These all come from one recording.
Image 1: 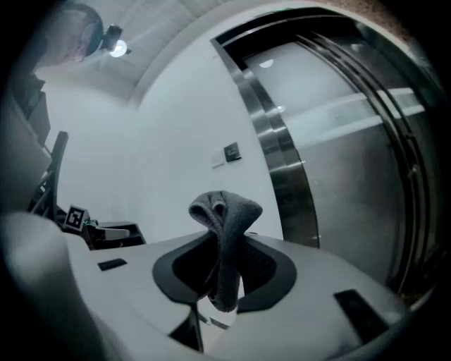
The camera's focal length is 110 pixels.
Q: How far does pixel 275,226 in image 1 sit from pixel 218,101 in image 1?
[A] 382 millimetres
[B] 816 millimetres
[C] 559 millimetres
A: B
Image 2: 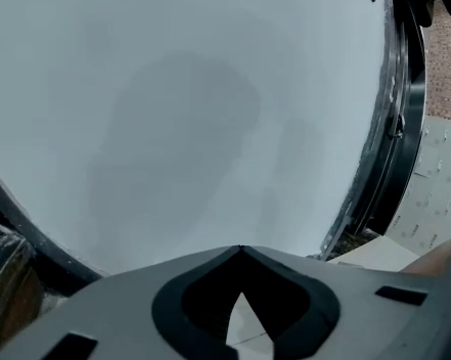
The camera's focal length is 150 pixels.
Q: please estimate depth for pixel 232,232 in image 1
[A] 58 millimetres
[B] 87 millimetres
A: B
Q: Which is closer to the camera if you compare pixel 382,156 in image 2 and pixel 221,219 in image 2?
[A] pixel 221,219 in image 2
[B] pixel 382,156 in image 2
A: A
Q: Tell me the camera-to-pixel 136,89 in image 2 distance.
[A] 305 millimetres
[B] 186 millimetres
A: B
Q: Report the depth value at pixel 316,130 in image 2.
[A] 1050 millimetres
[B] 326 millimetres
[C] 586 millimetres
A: B
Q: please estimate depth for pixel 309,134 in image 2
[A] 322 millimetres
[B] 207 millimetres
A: A
